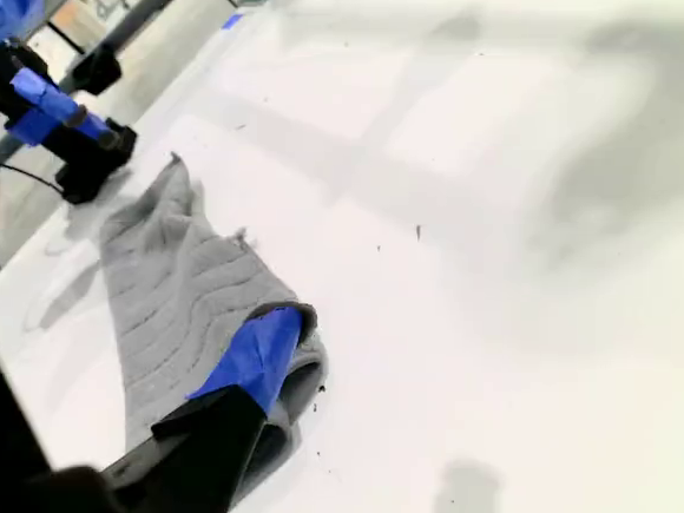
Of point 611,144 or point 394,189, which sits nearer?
point 611,144

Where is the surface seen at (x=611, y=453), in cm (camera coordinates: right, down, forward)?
(7.9, 5.8, 15.8)

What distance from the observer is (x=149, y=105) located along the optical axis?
62.1cm

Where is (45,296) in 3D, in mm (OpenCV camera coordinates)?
(-272, 37, 489)

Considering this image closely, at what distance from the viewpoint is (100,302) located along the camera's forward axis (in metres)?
0.41

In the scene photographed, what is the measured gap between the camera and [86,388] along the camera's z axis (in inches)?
14.01

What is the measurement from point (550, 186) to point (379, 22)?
229 mm

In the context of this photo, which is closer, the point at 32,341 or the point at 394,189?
the point at 394,189

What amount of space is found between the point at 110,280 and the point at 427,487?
1.071 feet

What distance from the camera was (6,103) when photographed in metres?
0.47

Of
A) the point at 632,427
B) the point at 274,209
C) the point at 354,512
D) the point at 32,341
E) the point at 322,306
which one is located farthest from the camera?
the point at 32,341

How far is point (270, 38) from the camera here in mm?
505

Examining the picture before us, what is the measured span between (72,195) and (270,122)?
0.28 metres

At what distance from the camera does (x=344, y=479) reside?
0.675 ft

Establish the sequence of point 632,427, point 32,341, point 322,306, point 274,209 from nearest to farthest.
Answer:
point 632,427
point 322,306
point 274,209
point 32,341

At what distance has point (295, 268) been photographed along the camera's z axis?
0.29 metres

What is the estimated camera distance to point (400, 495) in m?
0.19

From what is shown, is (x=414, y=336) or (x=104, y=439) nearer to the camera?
(x=414, y=336)

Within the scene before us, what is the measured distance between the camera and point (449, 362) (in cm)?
20.5

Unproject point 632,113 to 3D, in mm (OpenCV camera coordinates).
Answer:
(117, -57, 217)

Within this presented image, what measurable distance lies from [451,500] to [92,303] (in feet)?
1.12

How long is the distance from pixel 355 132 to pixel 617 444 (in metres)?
0.23

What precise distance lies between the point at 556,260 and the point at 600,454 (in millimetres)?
72
